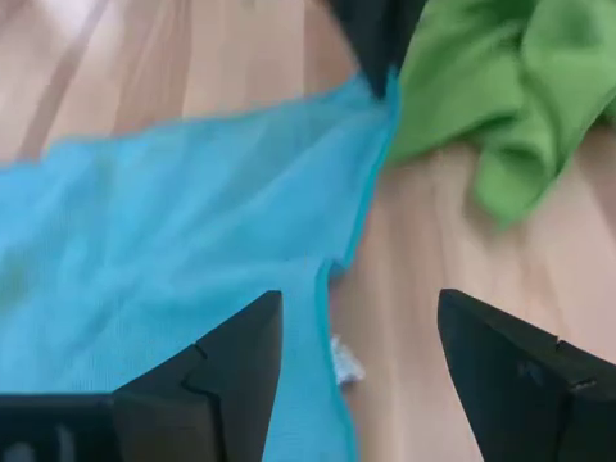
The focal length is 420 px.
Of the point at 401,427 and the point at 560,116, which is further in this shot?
the point at 560,116

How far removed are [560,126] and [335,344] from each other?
0.602 feet

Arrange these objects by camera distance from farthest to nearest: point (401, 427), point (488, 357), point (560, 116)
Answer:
point (560, 116), point (401, 427), point (488, 357)

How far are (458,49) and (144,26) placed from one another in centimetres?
26.0

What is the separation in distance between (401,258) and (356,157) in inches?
2.87

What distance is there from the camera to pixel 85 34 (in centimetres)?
35.6

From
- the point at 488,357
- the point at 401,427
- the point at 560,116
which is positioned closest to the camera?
the point at 488,357

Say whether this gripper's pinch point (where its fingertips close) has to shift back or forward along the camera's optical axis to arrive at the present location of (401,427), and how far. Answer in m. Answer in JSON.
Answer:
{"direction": "forward", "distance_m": 0.075}

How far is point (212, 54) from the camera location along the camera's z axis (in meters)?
0.333

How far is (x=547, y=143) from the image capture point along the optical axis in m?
0.237

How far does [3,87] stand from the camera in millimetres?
322

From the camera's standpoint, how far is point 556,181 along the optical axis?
0.253 m

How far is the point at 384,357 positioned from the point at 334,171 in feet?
0.375

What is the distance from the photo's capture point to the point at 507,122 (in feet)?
0.861

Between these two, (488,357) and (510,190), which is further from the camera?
(510,190)

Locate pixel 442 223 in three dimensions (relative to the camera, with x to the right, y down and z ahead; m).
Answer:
(0.078, -0.004, 0.241)

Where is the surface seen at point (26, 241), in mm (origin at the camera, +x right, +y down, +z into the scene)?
(-160, 6, 241)

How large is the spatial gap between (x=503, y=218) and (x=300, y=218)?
0.374ft

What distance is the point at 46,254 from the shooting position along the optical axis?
0.771ft

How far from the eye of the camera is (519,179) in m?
0.239

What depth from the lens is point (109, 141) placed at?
0.282 m

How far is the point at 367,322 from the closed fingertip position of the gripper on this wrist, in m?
0.108

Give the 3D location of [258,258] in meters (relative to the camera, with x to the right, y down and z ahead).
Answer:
(-0.027, 0.015, 0.229)

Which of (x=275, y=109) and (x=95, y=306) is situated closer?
(x=95, y=306)

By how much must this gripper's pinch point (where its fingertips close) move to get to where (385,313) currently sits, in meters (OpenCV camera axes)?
(0.026, 0.024, 0.105)

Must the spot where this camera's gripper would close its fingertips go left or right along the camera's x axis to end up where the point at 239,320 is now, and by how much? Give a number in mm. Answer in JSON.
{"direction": "left", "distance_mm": 28}

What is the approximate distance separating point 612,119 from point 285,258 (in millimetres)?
245
